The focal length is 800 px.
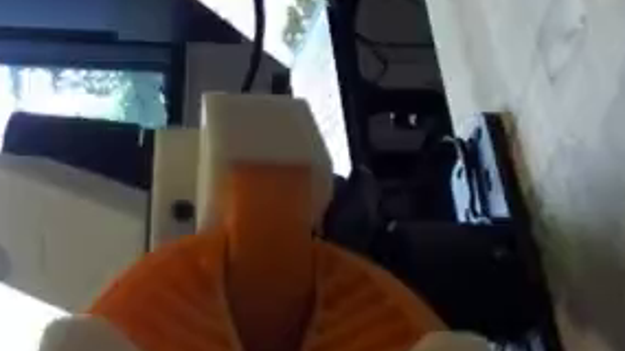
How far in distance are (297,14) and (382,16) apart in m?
1.655

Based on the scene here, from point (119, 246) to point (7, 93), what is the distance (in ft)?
9.830

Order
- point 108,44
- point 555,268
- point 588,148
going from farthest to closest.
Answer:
point 108,44
point 555,268
point 588,148

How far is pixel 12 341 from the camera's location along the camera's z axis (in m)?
2.522

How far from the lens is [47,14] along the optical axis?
10.428 feet

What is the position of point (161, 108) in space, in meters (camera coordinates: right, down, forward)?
(-0.592, -0.261, 3.101)

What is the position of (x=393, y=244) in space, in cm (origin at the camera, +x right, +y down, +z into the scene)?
(4.3, 3.7, 43.1)

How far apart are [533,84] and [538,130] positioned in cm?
2.6

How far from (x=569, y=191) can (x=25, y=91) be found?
9.713 ft

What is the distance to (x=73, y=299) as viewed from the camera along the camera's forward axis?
30.8 cm

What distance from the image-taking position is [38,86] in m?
3.080

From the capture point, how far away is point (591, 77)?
15.07 inches

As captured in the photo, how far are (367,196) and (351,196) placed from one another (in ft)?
0.035

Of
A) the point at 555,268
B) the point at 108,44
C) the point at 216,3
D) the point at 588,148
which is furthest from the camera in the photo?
the point at 108,44

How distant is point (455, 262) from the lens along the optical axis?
0.428 meters

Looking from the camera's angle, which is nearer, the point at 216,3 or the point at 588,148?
the point at 588,148

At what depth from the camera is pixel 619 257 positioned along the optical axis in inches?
13.87

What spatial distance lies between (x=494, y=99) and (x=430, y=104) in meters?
0.559

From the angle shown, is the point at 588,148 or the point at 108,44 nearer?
the point at 588,148

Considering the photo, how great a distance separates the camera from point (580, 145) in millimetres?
390

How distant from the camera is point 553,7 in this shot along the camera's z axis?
0.425 metres

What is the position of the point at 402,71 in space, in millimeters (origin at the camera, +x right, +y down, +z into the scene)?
(281, -331, 2588)
